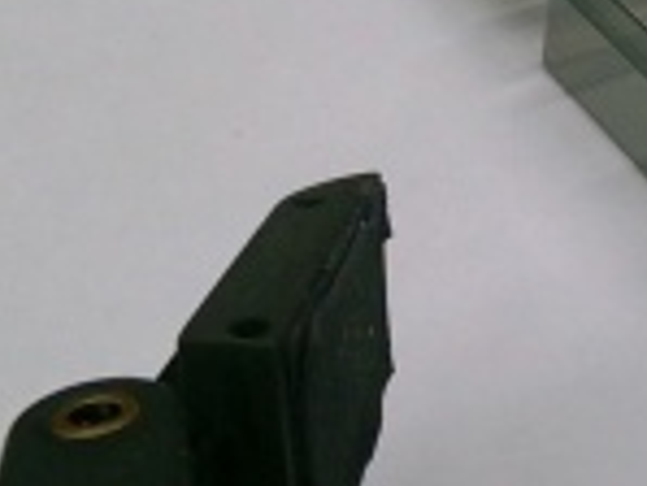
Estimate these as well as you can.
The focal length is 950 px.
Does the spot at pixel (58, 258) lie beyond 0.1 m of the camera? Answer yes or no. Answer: yes
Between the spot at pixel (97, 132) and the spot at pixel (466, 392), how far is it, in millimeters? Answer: About 119 mm apart.
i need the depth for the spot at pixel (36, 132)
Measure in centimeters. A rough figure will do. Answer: Depth: 26 cm.
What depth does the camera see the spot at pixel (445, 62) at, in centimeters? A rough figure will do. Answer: Around 27 cm.
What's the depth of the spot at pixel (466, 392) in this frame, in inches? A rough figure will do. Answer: Roughly 8 in from the viewpoint.
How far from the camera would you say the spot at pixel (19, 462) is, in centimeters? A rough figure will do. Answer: The spot at pixel (19, 462) sits about 7 cm away.
